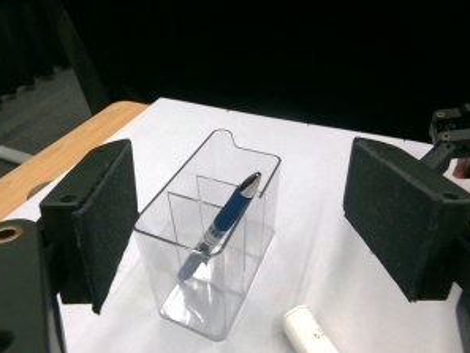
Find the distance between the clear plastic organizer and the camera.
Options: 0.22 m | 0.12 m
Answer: 0.22 m
